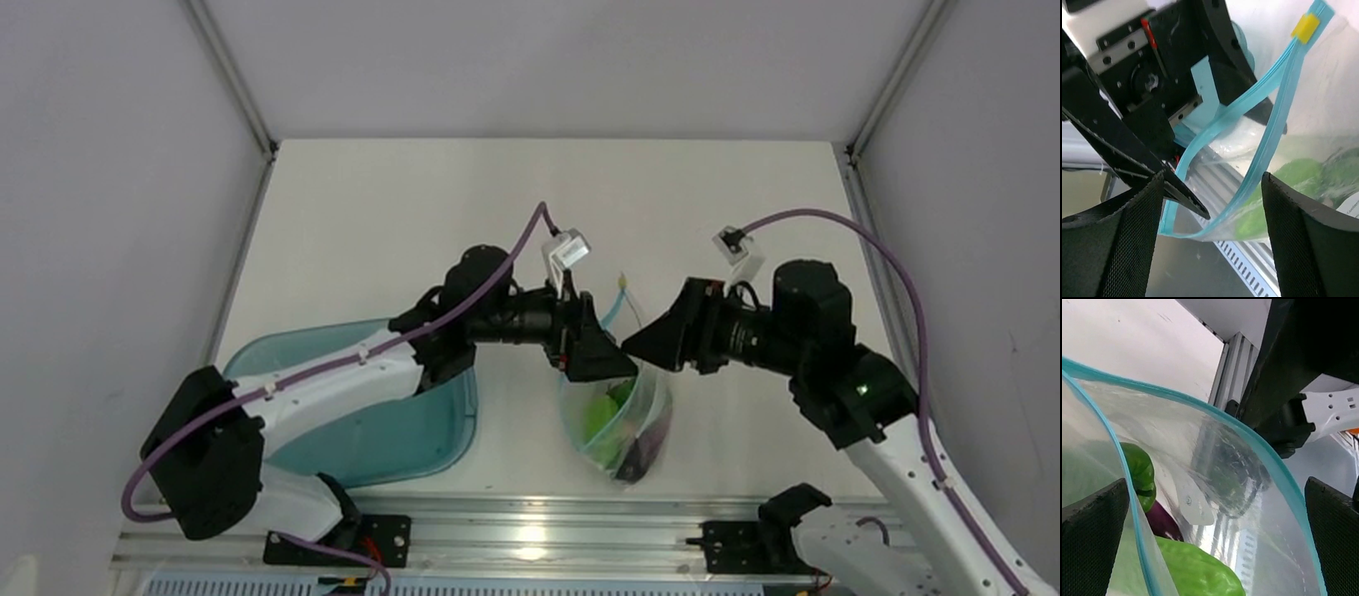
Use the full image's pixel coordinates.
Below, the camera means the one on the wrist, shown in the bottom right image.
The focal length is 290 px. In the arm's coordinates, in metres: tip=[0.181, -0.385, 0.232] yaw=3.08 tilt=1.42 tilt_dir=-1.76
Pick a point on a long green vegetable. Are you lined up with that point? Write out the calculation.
Long green vegetable: at (1198, 584)
Spot straight below the gripper: (1078, 545)
Offset right in the image ≈ 0.073 m
Offset up in the image ≈ -0.039 m
Image right, in the arm's axes = (cos(yaw), sin(yaw)) = (cos(3.08), sin(3.08)) = (-0.998, 0.062)
Image up, in the arm's axes = (-sin(yaw), cos(yaw)) = (-0.062, -0.998)
Move = offset right × image right + offset up × image up = 0.073 × (-0.998, 0.062) + (-0.039) × (-0.062, -0.998) = (-0.070, 0.043) m
New position = tip + move = (0.181, -0.385) + (-0.070, 0.043) = (0.111, -0.342) m
Length of the move = √((-0.070)² + 0.043²) = 0.082 m
Lined up (within 0.02 m)? 0.082 ≥ 0.02, so no
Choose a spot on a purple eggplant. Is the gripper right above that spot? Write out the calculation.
Purple eggplant: at (1163, 524)
Spot straight below the gripper: (1078, 545)
Offset right in the image ≈ 0.073 m
Offset up in the image ≈ 0.026 m
Image right, in the arm's axes = (cos(yaw), sin(yaw)) = (cos(3.08), sin(3.08)) = (-0.998, 0.062)
Image up, in the arm's axes = (-sin(yaw), cos(yaw)) = (-0.062, -0.998)
Move = offset right × image right + offset up × image up = 0.073 × (-0.998, 0.062) + 0.026 × (-0.062, -0.998) = (-0.074, -0.021) m
New position = tip + move = (0.181, -0.385) + (-0.074, -0.021) = (0.107, -0.406) m
Length of the move = √((-0.074)² + (-0.021)²) = 0.077 m
Lined up (within 0.02 m)? 0.077 ≥ 0.02, so no
